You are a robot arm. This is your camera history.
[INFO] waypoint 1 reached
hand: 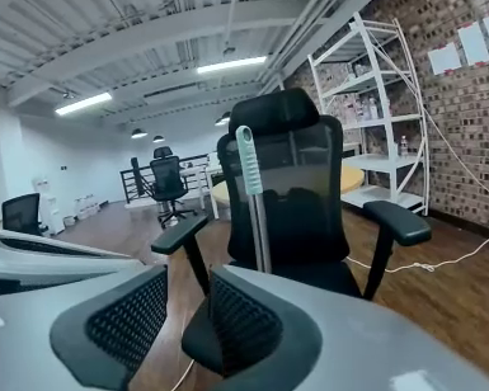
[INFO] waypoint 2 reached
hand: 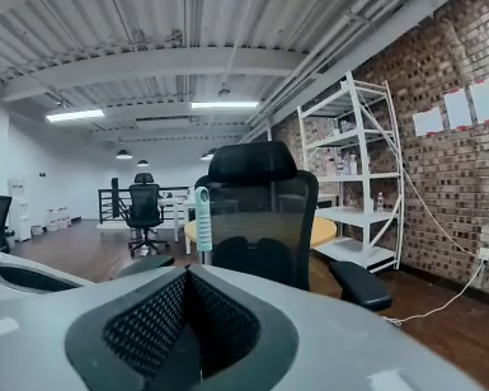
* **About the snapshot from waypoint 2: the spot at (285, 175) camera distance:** 0.78 m.
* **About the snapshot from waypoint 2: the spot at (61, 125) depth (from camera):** 3.23 m.
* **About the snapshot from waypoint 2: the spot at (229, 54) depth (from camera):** 2.40 m.
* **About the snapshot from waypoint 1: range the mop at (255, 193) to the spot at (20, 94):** 4.10 m.
